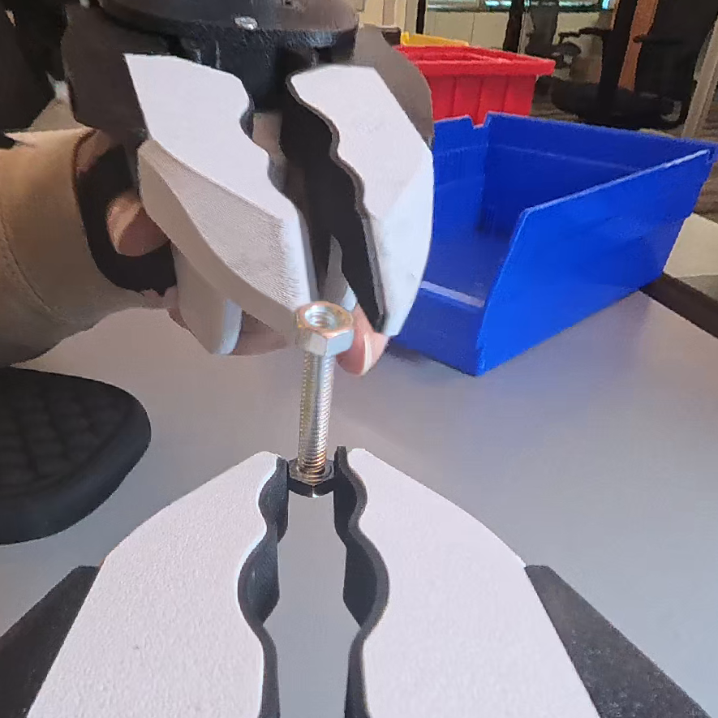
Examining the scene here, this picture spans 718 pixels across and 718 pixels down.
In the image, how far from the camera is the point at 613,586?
261mm

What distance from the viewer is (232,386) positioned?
40.0 centimetres

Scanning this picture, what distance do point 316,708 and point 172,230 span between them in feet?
0.508

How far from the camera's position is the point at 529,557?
0.898 ft

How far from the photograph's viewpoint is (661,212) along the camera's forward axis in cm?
52.3

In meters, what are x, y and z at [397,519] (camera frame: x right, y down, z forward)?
(0.006, 0.027, 0.102)

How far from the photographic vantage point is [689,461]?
34.9 centimetres

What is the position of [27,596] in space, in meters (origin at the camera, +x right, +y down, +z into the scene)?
(-0.131, 0.095, 0.236)

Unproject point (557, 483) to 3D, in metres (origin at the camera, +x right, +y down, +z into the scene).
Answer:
(0.098, 0.066, 0.325)

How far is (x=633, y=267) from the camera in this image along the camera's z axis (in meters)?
0.534

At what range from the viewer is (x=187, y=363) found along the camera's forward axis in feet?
1.393

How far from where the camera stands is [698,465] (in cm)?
34.4

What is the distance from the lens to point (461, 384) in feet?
1.356
